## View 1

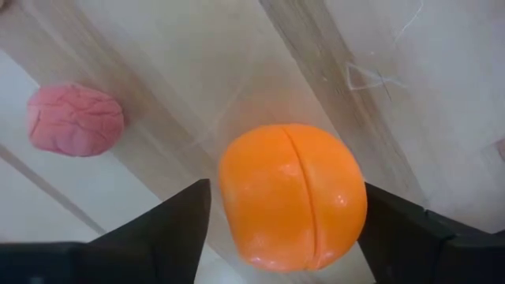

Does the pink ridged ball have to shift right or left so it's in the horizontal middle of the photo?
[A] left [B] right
[B]
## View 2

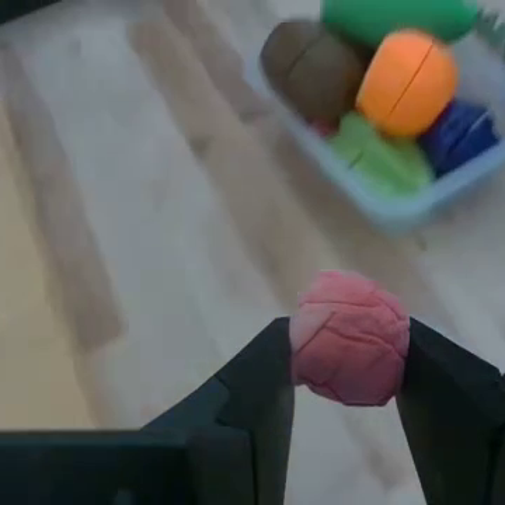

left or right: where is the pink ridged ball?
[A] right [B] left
[A]
